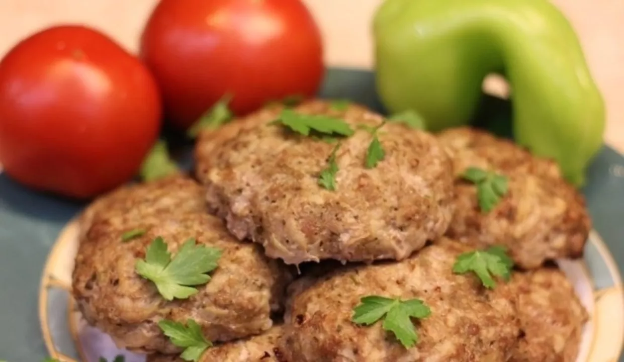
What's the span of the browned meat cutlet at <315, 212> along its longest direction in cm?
8.5 cm
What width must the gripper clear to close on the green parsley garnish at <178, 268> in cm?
2.6 cm
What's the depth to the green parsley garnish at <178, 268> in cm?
34.0 cm
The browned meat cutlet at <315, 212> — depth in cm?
33.4 cm
